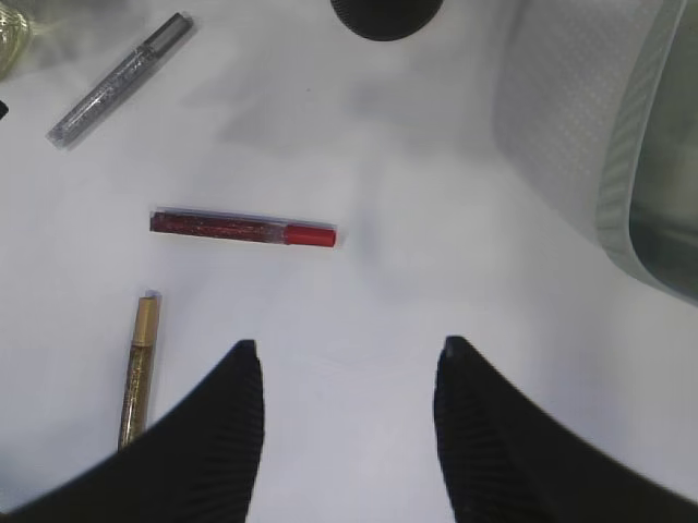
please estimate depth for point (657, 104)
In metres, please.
0.326m
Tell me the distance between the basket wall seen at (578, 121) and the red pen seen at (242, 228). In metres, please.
0.226m
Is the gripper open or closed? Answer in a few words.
It is open
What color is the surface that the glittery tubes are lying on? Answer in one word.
White
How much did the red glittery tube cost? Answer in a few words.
Can't tell from the photo
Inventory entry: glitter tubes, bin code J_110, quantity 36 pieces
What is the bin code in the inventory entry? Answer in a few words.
J_110
